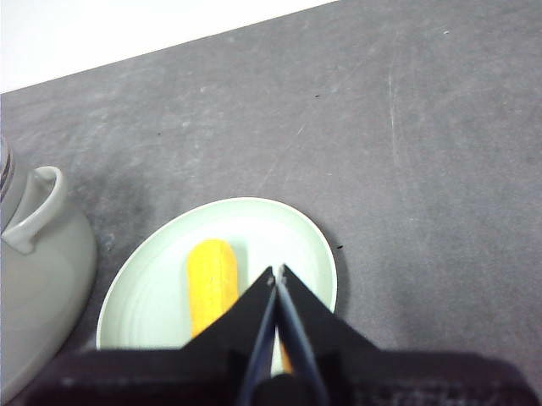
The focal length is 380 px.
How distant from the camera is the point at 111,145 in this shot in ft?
1.81

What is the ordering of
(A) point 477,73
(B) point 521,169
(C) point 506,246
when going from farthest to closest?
(A) point 477,73 → (B) point 521,169 → (C) point 506,246

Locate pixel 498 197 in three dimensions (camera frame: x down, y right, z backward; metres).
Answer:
(-0.004, 0.191, -0.332)

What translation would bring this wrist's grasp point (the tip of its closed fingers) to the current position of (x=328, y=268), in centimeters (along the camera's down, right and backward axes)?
(2.7, 4.0, -16.8)

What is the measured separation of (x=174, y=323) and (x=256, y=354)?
26.2 cm

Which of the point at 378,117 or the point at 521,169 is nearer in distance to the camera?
the point at 521,169

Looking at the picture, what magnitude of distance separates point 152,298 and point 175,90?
38.3cm

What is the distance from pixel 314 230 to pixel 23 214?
22.6cm

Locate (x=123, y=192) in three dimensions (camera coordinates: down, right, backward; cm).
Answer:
(-1.2, -19.0, -47.1)

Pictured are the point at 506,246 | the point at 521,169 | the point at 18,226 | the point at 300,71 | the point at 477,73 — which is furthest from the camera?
the point at 300,71

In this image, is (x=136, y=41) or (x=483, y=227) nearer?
(x=483, y=227)

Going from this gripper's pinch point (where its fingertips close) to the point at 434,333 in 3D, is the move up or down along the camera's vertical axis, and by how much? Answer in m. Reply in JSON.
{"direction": "down", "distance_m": 0.068}

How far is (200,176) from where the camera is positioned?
454mm

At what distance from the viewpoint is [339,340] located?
0.08m

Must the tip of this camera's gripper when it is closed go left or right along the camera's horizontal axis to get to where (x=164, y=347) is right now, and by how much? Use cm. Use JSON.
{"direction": "left", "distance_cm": 9.2}

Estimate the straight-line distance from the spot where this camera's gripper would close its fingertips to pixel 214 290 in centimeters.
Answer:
17.2

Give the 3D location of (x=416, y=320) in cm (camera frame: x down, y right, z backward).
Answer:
(8.7, 10.1, -28.1)

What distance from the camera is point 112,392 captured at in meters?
0.05

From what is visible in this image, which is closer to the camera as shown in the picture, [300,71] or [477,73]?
[477,73]

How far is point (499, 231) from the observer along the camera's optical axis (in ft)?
1.02

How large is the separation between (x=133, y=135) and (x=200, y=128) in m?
0.11

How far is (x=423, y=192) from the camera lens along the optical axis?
356 mm

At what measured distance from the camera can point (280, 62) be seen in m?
0.59

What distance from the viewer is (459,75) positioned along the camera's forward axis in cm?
45.9

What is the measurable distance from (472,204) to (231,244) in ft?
0.72

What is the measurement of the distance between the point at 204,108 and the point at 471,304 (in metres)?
0.43

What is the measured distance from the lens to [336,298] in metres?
0.31
